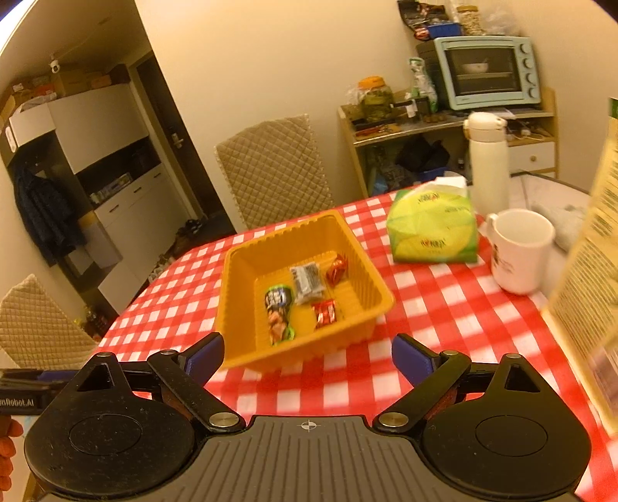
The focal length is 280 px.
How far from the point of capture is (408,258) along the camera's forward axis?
417 mm

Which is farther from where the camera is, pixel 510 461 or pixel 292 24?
pixel 292 24

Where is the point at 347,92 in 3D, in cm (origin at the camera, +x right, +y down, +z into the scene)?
(16.6, -74.2, 106.3)

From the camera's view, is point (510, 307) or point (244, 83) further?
point (244, 83)

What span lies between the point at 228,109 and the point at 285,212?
0.594m

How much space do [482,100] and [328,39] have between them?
710mm

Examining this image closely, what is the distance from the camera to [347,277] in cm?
45.0

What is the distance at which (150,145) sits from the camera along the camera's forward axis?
2703 mm

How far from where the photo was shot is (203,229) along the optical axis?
10.316 ft

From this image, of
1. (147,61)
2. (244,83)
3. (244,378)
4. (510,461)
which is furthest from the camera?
(147,61)

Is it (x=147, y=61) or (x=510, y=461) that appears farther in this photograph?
(x=147, y=61)

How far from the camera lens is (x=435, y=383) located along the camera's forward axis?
0.071m

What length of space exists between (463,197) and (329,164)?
1091 mm

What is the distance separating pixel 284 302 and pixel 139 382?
35.0cm

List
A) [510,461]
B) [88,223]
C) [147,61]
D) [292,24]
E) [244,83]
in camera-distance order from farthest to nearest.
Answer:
[147,61], [88,223], [244,83], [292,24], [510,461]

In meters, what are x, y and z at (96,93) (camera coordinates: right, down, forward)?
(-2.041, -1.669, 1.823)

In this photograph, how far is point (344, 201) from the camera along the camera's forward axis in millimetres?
1459

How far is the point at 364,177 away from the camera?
1040 millimetres

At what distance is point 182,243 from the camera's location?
9.281 ft

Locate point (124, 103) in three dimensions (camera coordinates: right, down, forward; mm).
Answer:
(-1944, -1728, 2216)

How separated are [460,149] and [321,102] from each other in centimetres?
69.9

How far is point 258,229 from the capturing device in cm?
70.1

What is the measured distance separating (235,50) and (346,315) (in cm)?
131.9
